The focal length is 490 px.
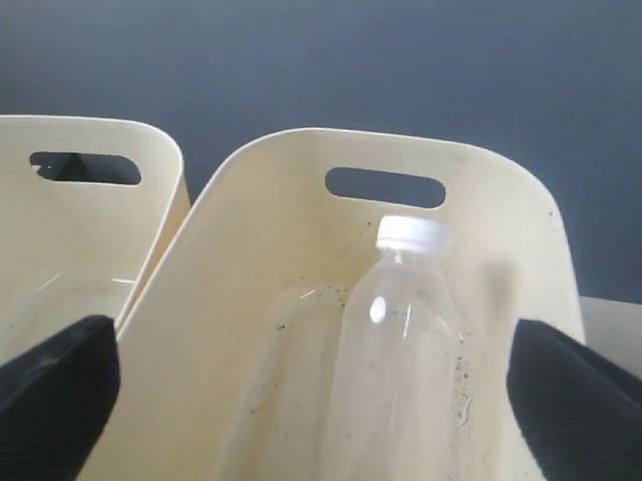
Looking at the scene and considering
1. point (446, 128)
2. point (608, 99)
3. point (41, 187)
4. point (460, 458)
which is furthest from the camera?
point (446, 128)

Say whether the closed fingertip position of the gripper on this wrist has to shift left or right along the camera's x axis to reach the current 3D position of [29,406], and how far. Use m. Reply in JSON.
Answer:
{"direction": "left", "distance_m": 0.049}

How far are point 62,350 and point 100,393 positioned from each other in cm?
1.9

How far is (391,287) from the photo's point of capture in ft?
1.181

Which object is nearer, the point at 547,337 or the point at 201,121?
the point at 547,337

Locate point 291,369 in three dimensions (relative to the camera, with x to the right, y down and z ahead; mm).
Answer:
(-19, 102, 337)

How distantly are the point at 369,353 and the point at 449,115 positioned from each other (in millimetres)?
386

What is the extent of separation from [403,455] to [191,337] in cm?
14.6

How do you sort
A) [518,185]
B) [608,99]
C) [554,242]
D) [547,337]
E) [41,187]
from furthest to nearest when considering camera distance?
[608,99] → [41,187] → [518,185] → [554,242] → [547,337]

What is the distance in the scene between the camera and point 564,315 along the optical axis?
0.668 ft

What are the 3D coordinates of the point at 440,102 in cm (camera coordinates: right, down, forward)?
(15.1, -14.6, 61.7)

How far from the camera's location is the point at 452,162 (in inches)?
11.08

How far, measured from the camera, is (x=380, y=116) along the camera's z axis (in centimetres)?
65.1

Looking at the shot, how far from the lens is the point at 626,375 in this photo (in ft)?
0.301

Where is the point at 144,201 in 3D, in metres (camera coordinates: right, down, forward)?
(-0.119, -0.012, 0.340)

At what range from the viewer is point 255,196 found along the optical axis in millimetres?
296

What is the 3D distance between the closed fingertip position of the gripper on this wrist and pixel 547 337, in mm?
51

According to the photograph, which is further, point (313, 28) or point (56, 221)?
point (313, 28)

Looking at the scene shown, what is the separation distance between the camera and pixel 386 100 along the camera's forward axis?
63.2cm

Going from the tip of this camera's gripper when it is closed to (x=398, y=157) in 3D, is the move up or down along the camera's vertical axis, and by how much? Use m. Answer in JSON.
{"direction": "up", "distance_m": 0.068}

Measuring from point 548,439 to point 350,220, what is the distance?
0.236m

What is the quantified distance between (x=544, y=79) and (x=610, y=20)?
8.4 centimetres

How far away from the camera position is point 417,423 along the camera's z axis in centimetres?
30.5

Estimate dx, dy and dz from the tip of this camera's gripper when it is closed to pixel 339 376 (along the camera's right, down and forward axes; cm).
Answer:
(1.4, 7.3, 21.1)

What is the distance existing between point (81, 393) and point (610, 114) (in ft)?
2.073

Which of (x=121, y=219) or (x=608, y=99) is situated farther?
(x=608, y=99)

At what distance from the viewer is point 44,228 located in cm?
36.6
